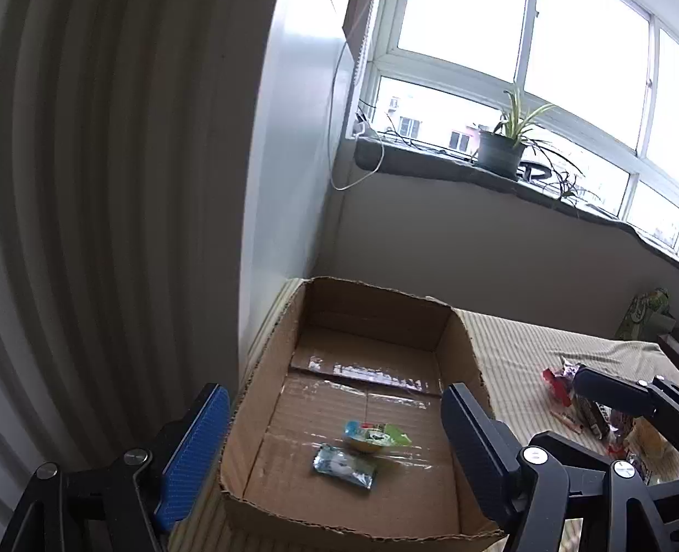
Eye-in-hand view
Work out how far the cardboard box @ (287, 366) is from the camera's viewpoint. I need it in mm. Tell me briefly. Answer: Approximately 299 mm.
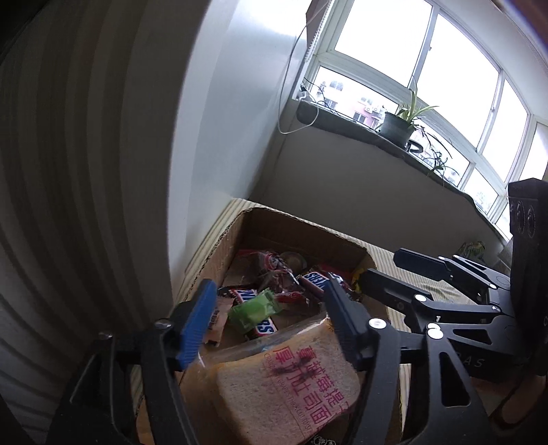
Work out how far the green wrapped candy @ (253, 310) is from the camera's viewpoint. I need it in mm. Tell me briefly. Answer: Approximately 171 mm.
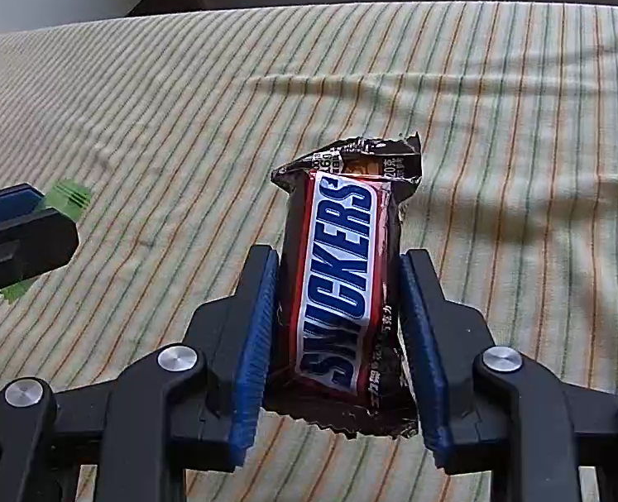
Work out how far the surface at (6, 1) is from the camera's viewpoint. I need it in mm. Tell me briefly. Answer: Approximately 464 mm.
